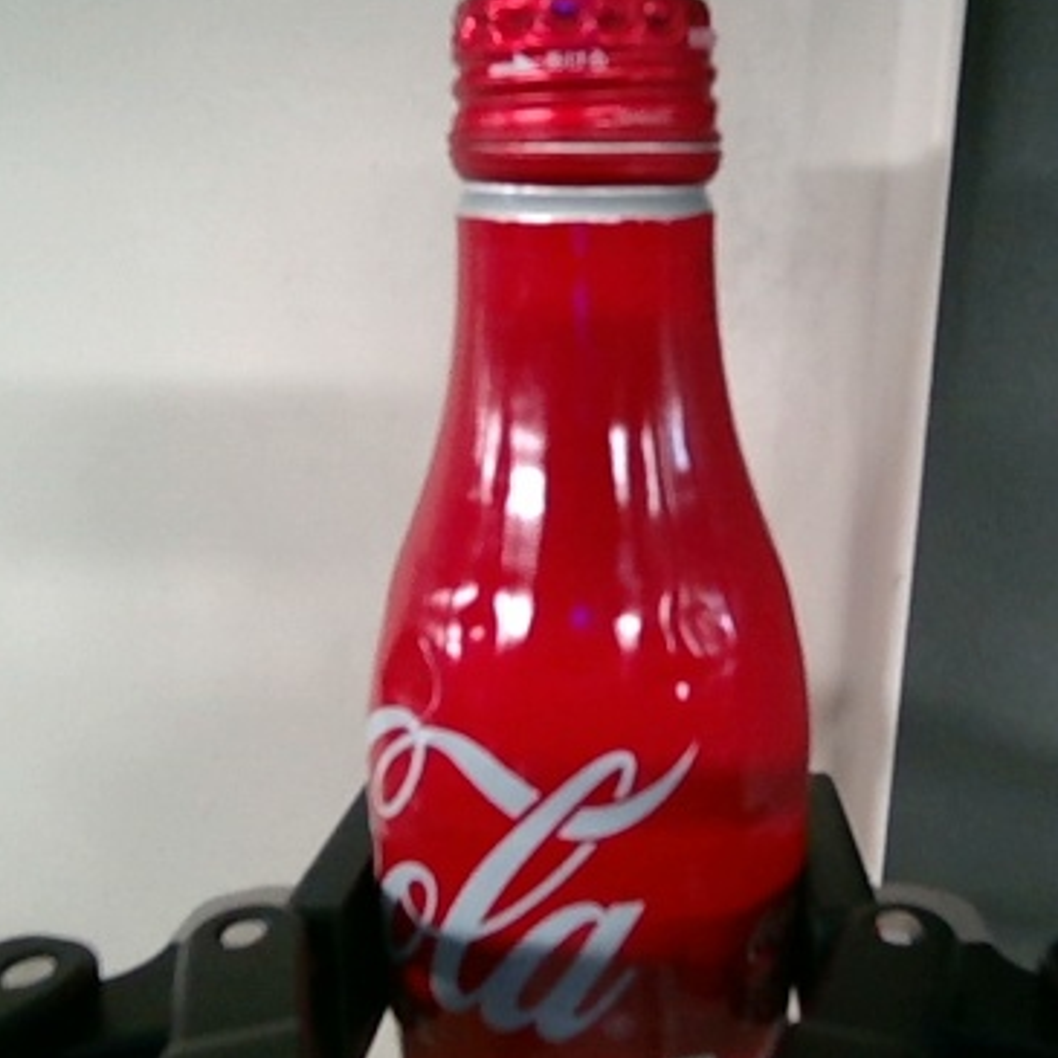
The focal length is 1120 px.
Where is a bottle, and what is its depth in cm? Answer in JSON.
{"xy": [589, 726], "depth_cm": 10.4}
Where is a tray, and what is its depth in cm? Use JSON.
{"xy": [85, 189], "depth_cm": 21.3}
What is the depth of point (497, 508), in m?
0.107
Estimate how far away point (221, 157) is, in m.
0.209
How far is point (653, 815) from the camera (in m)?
0.106
